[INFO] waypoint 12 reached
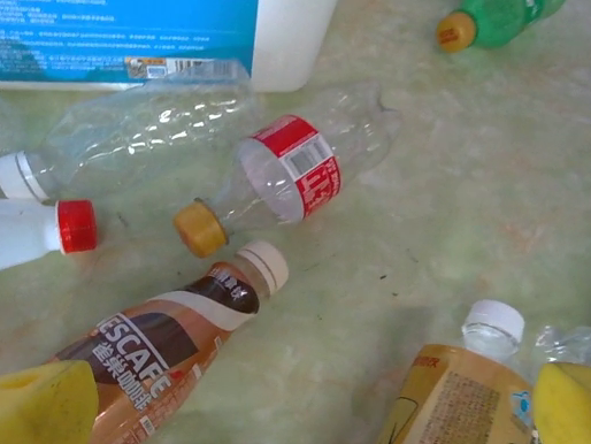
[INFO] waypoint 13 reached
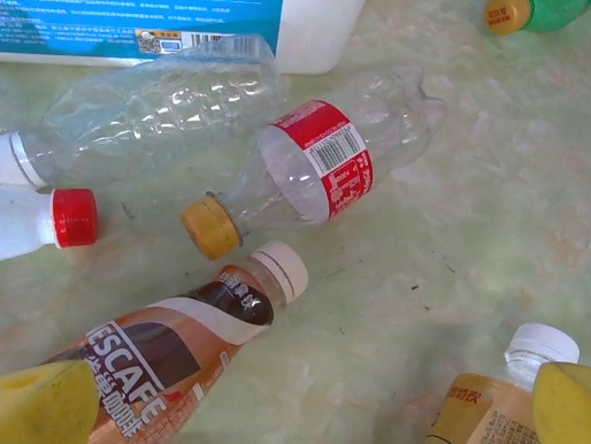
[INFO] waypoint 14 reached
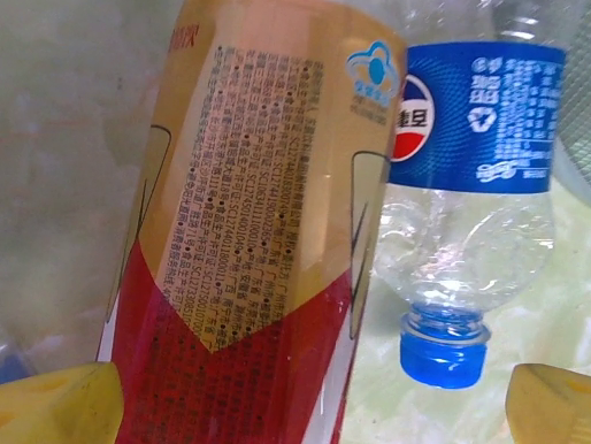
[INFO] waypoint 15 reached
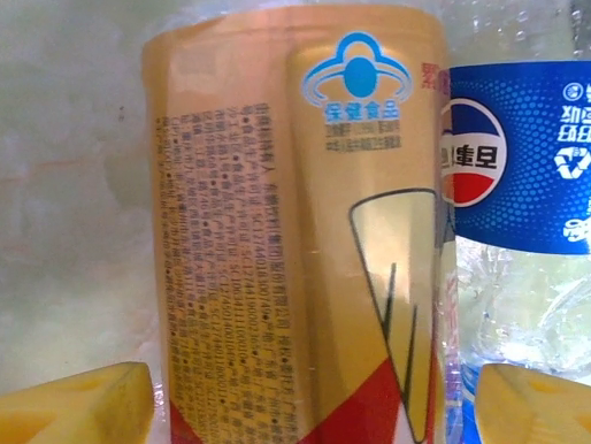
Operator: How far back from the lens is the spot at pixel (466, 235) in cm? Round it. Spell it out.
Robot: eleven centimetres
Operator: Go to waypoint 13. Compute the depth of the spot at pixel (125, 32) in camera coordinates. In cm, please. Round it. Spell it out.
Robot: twenty-six centimetres
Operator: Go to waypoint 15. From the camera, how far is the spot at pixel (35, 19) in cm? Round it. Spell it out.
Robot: twelve centimetres
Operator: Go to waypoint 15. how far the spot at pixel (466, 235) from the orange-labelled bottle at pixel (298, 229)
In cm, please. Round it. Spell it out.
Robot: six centimetres
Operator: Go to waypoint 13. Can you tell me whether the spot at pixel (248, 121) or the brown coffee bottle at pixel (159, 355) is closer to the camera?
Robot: the brown coffee bottle at pixel (159, 355)
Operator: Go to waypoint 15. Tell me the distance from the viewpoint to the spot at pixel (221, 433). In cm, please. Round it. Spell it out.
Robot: eight centimetres
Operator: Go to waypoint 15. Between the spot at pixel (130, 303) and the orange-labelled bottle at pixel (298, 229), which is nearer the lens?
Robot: the orange-labelled bottle at pixel (298, 229)
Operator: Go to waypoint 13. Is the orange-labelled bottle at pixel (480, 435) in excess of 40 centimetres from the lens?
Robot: no
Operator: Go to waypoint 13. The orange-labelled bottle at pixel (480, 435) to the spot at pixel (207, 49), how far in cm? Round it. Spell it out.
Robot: twenty-four centimetres
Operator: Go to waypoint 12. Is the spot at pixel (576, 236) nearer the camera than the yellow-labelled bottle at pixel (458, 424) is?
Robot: no
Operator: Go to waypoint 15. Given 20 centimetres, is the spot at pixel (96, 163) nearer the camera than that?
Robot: yes
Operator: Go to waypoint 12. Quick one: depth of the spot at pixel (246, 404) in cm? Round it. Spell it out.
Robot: twenty-five centimetres
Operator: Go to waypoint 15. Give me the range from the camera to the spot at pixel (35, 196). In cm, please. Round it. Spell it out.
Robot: twelve centimetres
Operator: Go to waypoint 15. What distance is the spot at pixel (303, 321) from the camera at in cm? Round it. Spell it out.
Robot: seven centimetres
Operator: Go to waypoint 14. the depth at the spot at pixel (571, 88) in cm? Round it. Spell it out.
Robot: sixteen centimetres
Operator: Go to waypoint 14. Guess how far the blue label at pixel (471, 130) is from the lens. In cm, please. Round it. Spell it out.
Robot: twelve centimetres
